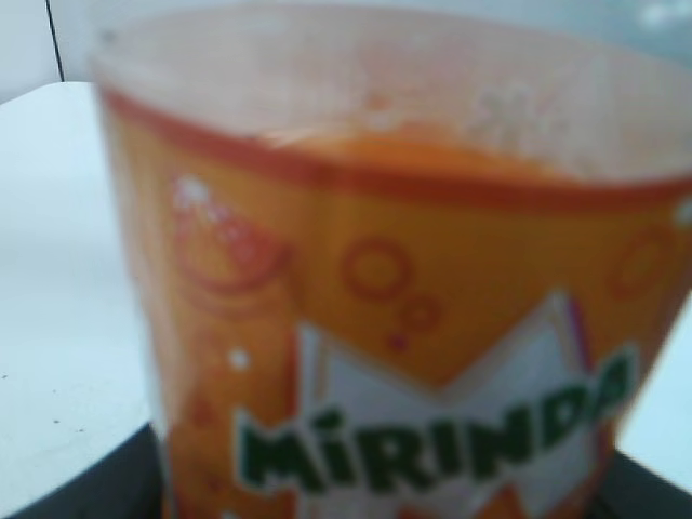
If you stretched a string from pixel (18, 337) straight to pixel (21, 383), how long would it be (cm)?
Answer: 2.8 cm.
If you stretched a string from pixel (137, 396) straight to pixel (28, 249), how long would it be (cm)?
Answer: 12.9 cm.
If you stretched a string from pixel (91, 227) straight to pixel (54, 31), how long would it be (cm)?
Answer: 19.9 cm.
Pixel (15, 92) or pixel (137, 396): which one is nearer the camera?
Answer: Pixel (137, 396).
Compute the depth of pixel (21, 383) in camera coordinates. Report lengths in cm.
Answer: 20.4 cm.
